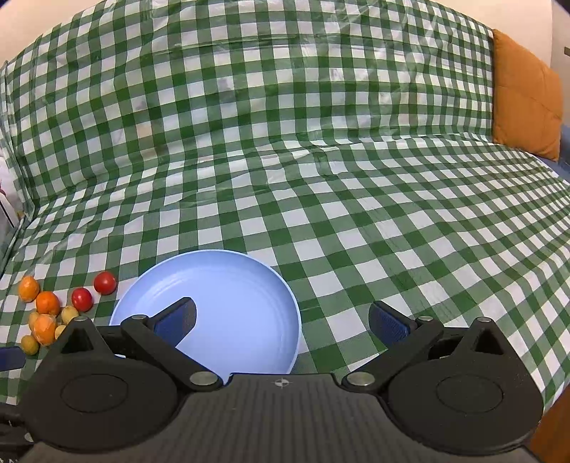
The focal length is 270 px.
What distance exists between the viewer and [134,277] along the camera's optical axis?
0.314 m

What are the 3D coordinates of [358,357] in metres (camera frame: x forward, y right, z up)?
(0.232, 0.073, -0.114)

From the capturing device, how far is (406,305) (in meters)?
0.273

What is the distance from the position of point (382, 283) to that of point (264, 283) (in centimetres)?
13.9

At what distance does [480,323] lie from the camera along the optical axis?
0.072m

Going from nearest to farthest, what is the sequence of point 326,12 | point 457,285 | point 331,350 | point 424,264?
point 331,350 → point 457,285 → point 424,264 → point 326,12

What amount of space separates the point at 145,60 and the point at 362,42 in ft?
1.574

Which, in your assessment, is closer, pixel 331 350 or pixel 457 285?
pixel 331 350

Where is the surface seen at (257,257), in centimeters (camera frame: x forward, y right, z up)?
(33.5, -3.2, -2.4)

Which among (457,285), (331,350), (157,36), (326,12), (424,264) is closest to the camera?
(331,350)

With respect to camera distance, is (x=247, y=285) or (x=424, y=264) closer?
(x=247, y=285)

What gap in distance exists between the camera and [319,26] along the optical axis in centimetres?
44.5

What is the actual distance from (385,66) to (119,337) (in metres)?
0.698

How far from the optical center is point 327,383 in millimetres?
56

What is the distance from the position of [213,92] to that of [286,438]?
572 mm

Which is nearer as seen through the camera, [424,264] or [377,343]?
[377,343]

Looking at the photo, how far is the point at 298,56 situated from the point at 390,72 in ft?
0.777

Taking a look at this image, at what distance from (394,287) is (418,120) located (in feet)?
1.739

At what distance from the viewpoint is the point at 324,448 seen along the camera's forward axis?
3.6cm

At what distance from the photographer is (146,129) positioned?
47.5 centimetres

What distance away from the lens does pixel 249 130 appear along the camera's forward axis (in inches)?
21.35

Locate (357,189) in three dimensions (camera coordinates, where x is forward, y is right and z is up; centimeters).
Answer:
(43.3, 12.6, 8.2)

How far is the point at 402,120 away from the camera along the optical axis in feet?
1.925
